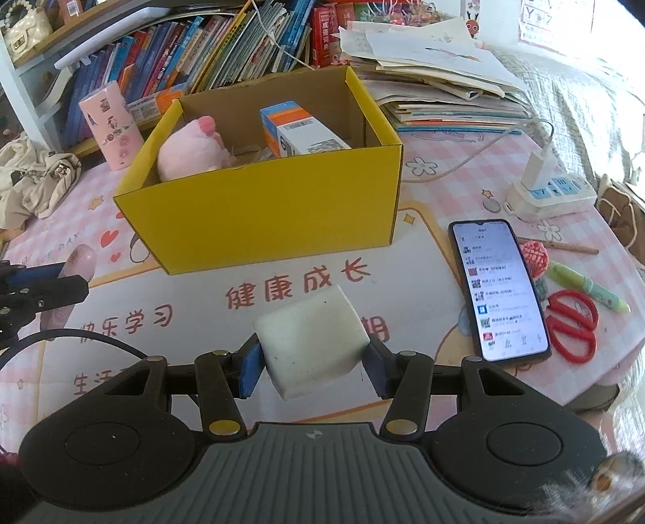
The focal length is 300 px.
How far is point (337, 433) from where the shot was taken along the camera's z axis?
54 millimetres

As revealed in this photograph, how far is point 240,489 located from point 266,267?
26.8 centimetres

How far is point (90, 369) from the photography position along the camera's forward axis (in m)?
0.249

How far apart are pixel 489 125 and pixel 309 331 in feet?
1.631

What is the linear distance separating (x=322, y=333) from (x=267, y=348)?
0.083 feet

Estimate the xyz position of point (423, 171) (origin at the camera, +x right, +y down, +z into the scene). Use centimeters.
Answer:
(15.0, -13.0, 36.9)

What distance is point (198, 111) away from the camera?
0.357 meters

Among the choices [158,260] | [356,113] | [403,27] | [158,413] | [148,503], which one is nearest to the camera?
[148,503]

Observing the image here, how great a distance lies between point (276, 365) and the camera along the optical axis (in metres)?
0.126

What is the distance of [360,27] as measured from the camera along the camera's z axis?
46.0 cm

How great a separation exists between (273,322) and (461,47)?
2.040 feet

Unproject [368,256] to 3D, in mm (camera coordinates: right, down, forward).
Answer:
(57, -12, 298)

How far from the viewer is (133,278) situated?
31.5 cm

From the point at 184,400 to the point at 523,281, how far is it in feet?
1.101

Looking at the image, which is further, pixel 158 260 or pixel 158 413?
pixel 158 260

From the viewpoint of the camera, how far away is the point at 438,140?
0.413 meters

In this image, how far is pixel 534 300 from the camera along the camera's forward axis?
0.228m

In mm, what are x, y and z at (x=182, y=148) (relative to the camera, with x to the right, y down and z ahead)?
(-129, -119, 264)

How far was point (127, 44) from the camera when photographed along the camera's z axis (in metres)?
0.402

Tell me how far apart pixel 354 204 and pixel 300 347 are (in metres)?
0.156

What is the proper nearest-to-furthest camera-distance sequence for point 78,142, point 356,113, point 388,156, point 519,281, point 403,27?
point 388,156
point 519,281
point 356,113
point 403,27
point 78,142

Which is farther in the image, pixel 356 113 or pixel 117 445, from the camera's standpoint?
pixel 356 113

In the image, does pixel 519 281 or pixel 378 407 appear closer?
pixel 378 407
